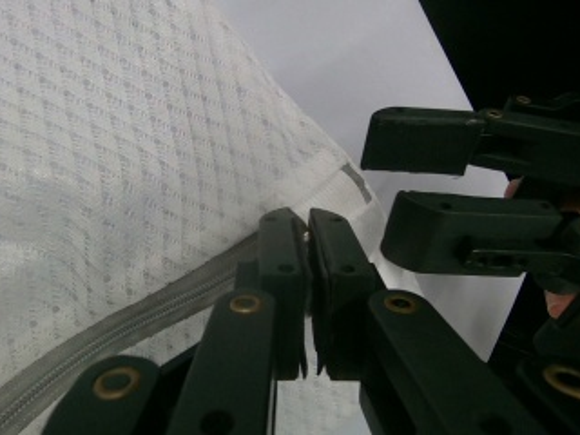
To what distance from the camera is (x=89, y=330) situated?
96 mm

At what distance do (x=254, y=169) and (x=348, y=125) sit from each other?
0.251 feet

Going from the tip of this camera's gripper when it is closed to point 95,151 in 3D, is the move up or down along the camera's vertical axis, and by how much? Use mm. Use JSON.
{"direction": "up", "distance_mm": 28}

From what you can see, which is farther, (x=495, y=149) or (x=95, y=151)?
(x=495, y=149)

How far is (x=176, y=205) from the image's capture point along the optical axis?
134 mm

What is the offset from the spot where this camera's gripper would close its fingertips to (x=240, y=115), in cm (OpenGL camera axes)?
(-2.2, 4.7, -4.1)

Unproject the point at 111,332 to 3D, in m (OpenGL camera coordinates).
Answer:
(-0.046, -0.030, -0.098)

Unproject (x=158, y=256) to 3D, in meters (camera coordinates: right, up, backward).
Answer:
(-0.041, -0.012, -0.120)

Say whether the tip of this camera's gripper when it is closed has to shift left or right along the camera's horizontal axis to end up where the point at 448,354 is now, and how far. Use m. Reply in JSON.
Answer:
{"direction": "right", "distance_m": 0.020}

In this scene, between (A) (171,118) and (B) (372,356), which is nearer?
(B) (372,356)

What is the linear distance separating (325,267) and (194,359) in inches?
1.34

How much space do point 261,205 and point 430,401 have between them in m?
0.10

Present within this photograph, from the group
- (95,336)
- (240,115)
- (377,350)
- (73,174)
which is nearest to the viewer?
(377,350)

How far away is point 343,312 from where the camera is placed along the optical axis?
7.6cm

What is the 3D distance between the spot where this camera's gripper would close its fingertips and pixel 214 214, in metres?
0.04

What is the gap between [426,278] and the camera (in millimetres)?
232

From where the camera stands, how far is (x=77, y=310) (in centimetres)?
9.7

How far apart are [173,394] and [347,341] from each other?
0.111 feet

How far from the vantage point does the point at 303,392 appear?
0.16m

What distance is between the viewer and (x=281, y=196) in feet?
0.48

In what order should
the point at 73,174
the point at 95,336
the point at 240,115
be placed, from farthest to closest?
the point at 240,115 > the point at 73,174 > the point at 95,336

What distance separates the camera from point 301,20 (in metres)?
0.20

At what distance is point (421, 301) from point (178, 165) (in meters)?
0.10

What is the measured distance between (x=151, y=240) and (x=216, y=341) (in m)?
0.07

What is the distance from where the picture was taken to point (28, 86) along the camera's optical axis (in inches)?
4.55

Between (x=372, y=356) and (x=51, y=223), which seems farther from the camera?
(x=51, y=223)

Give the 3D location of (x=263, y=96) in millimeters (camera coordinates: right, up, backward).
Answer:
(-11, 49, -159)
